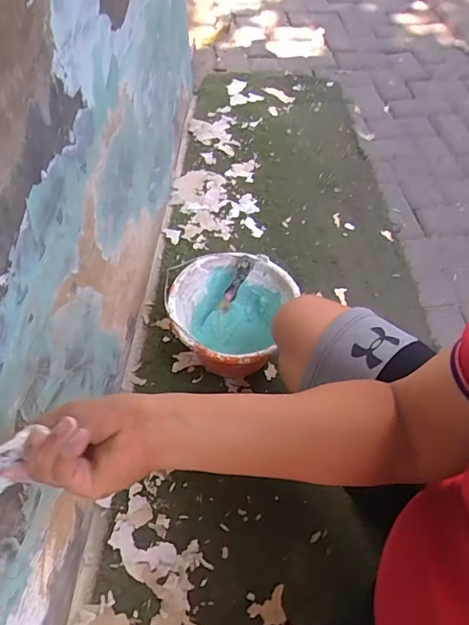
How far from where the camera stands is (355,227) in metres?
1.217

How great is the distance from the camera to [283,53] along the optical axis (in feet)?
6.359

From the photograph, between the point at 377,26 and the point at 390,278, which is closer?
the point at 390,278

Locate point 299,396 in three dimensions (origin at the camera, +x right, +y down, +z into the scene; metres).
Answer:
(0.061, 0.079, 0.429)

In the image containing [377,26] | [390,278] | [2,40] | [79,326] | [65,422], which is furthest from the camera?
[377,26]

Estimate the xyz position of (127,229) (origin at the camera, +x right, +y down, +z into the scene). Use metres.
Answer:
(-0.202, -0.157, 0.860)

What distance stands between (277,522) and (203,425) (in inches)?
19.95

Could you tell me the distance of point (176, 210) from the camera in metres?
1.207

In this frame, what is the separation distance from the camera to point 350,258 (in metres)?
1.175

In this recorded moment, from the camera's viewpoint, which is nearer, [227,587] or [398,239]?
[227,587]

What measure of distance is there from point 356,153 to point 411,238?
0.377m

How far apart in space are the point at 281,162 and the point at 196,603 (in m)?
1.137

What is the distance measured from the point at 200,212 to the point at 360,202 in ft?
1.509

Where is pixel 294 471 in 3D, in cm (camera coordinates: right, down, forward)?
(5.4, 14.2, 40.9)

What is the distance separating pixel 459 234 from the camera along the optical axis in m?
1.273

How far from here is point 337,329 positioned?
645mm

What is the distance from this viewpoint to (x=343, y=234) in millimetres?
1207

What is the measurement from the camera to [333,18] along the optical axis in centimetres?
224.3

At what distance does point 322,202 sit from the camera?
50.30 inches

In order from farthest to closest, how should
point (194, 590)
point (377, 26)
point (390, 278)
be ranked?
point (377, 26), point (390, 278), point (194, 590)

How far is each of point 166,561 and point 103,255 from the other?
51.1cm

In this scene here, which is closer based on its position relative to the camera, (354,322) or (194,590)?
(354,322)

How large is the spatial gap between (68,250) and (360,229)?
850 mm
